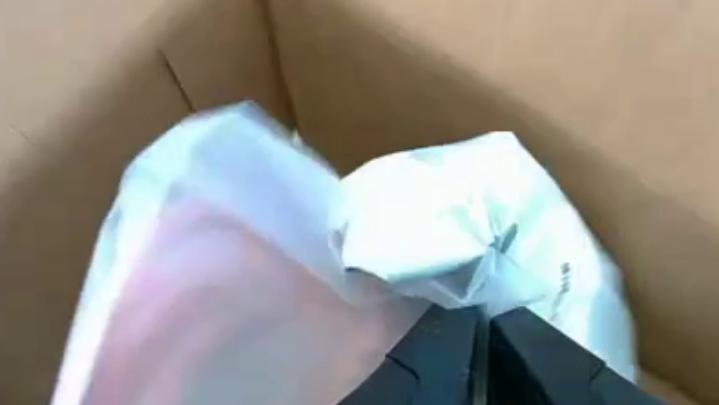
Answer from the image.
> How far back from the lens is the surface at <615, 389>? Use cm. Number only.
6.4
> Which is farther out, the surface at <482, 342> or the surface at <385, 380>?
surface at <482, 342>
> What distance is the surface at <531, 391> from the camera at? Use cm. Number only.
6.8
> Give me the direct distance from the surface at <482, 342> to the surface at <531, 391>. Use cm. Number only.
2.2
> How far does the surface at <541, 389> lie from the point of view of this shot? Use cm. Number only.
6.5
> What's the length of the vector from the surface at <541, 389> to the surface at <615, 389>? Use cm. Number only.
0.9
